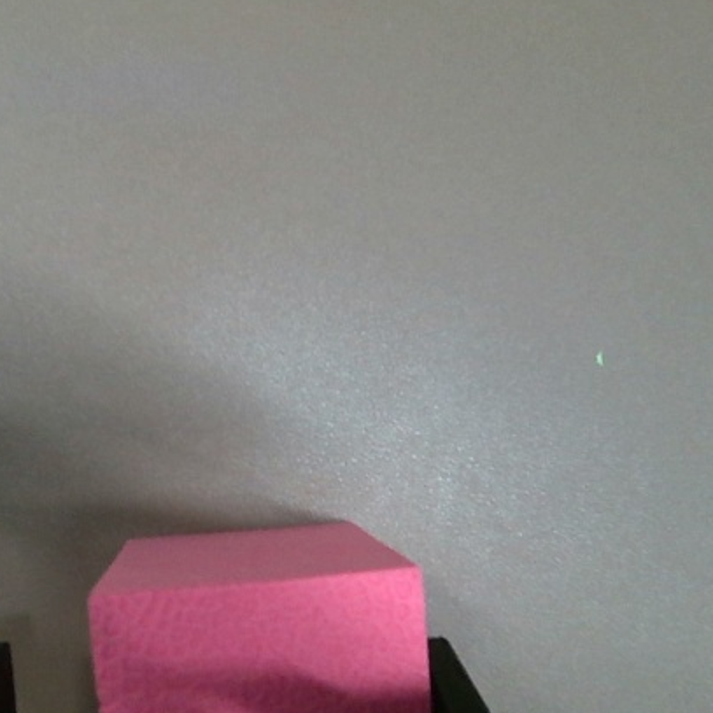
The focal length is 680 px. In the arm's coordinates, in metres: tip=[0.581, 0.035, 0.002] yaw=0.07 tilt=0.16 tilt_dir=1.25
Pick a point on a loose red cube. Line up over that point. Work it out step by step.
Loose red cube: at (256, 654)
Where the gripper would land: (215, 649)
Offset right in the picture: about 0.007 m
Offset up in the picture: about 0.014 m
Picture right, in the arm's axes = (cos(yaw), sin(yaw)) = (cos(0.07), sin(0.07)) = (0.998, 0.070)
Picture up, in the arm's axes = (-sin(yaw), cos(yaw)) = (-0.070, 0.998)
Move = offset right * picture right + offset up * picture up = 0.007 * (0.998, 0.070) + 0.014 * (-0.070, 0.998) = (0.006, 0.014) m
Target = tip + move = (0.581, 0.035) + (0.006, 0.014) = (0.587, 0.049) m
Distance to move = sqrt(0.006^2 + 0.014^2) = 0.015 m
Lined up before moving (within 0.02 m)? 0.015 < 0.02, so yes
